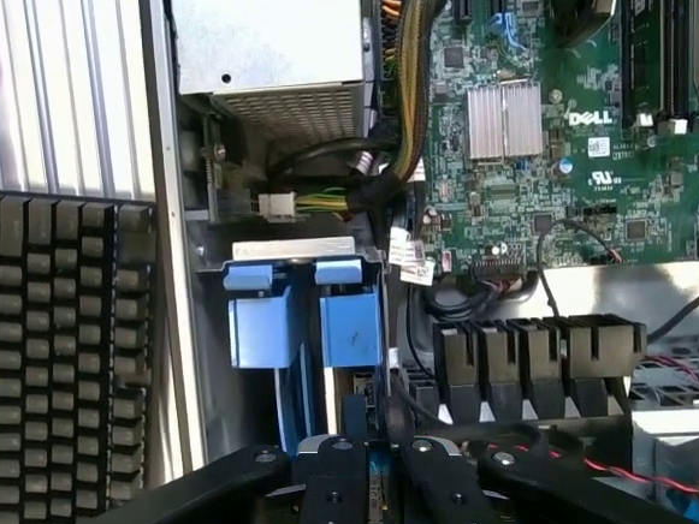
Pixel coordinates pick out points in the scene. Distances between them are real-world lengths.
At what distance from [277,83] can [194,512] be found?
0.128 metres

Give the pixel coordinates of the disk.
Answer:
[368,507]

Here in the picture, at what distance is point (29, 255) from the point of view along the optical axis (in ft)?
0.995

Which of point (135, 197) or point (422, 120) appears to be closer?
point (422, 120)

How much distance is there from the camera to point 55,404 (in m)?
0.311

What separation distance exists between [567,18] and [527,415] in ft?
0.698

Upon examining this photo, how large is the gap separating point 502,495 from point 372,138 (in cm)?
16.8

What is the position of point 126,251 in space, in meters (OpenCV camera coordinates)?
(-0.148, -0.007, 0.309)

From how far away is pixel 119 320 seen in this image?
307 millimetres

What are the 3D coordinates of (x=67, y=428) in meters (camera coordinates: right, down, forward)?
(-0.191, 0.113, 0.312)

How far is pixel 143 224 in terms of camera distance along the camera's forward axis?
30.6cm

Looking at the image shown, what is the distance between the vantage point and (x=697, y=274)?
12.47 inches

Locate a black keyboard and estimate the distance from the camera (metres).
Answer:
[55,356], 0.313 metres

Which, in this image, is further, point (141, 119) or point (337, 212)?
point (141, 119)

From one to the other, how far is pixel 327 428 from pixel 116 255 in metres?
0.199

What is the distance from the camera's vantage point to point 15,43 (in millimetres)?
327

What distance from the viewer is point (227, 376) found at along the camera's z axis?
7.87 inches

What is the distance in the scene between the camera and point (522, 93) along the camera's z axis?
29.2cm

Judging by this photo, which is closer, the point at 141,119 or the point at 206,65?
the point at 206,65
